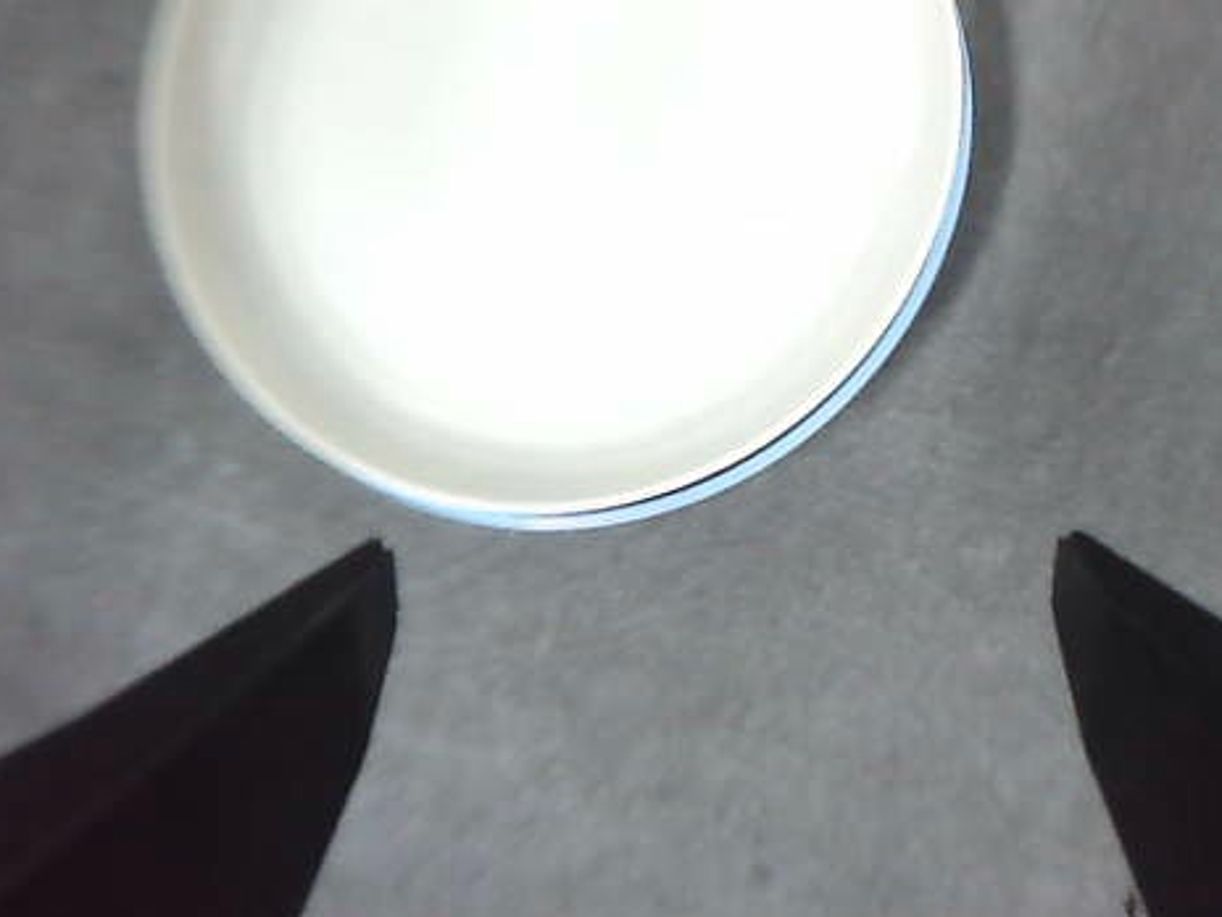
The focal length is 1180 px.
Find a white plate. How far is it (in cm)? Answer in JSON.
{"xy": [554, 96], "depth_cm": 32.6}
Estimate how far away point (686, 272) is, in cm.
30.9
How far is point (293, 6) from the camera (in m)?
0.340
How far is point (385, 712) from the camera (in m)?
0.302
